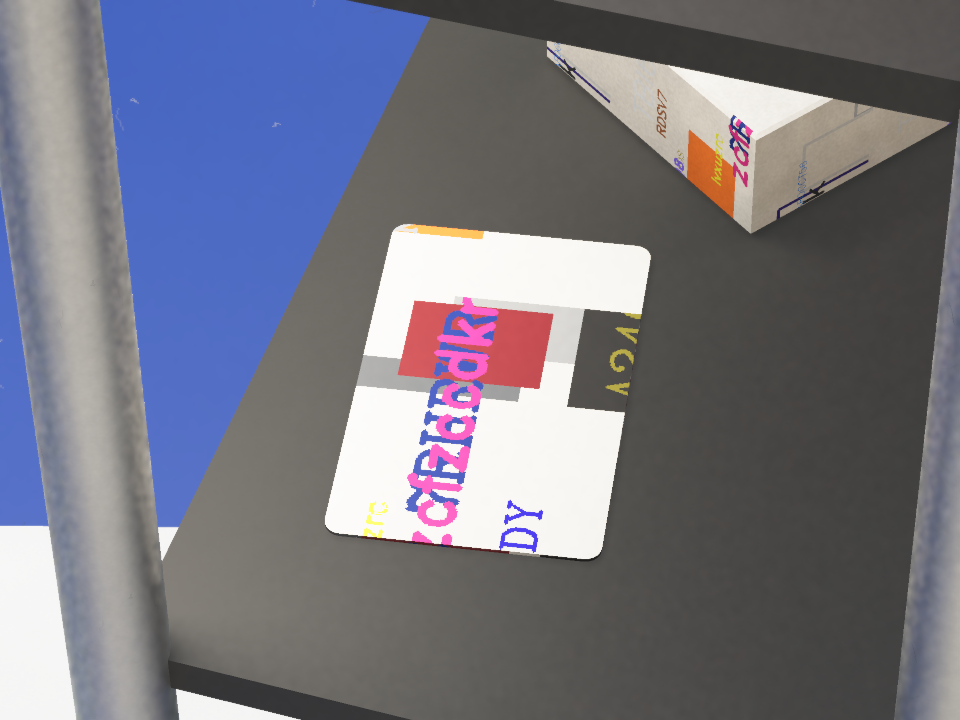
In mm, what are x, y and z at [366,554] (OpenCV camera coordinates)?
(-22, 37, 730)

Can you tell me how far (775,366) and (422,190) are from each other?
8.8 centimetres

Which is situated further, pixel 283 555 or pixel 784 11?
pixel 283 555

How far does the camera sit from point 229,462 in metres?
0.747

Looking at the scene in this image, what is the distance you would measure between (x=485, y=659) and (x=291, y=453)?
2.55 inches

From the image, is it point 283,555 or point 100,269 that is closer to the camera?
point 100,269

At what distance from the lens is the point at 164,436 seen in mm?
1014

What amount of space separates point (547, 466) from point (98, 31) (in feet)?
0.581

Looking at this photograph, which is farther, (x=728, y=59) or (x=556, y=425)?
(x=556, y=425)

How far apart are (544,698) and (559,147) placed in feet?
0.490

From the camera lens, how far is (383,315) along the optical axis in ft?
2.535

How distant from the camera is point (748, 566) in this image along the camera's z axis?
2.384 feet

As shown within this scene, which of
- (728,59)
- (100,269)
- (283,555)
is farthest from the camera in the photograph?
(283,555)

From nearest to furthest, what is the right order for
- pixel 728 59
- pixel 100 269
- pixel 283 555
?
pixel 728 59
pixel 100 269
pixel 283 555

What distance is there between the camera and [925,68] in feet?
1.814

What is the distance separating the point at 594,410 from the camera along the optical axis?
2.474ft

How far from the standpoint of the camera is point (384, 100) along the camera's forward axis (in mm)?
1104

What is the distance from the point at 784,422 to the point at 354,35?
0.399 meters

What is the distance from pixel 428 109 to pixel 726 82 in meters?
0.072

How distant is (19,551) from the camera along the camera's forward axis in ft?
3.224

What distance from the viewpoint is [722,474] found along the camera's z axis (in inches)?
29.25

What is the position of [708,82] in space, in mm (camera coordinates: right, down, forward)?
(47, -57, 780)

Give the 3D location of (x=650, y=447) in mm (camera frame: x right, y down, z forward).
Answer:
(34, 17, 748)
